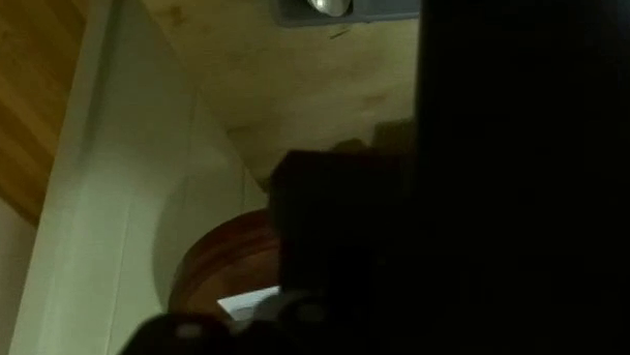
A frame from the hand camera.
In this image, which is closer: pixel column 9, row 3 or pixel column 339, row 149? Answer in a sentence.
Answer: Measured from the camera, the closer of pixel column 9, row 3 and pixel column 339, row 149 is pixel column 339, row 149.
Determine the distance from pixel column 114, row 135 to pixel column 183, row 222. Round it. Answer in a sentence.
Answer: A straight line from pixel column 114, row 135 to pixel column 183, row 222 would be 8 inches long.
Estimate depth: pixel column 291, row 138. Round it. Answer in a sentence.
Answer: The camera is separated from pixel column 291, row 138 by 32 inches.
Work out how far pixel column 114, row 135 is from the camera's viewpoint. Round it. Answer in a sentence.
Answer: Pixel column 114, row 135 lies at roughly 43 inches from the camera.
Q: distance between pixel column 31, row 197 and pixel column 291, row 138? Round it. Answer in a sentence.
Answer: Pixel column 291, row 138 lies at a distance from pixel column 31, row 197 of about 66 inches.
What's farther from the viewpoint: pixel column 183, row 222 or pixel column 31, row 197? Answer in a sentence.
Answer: Of pixel column 183, row 222 and pixel column 31, row 197, the more remote from the camera is pixel column 31, row 197.
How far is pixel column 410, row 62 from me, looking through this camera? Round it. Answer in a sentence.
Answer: The image puts pixel column 410, row 62 at a depth of 28 inches.
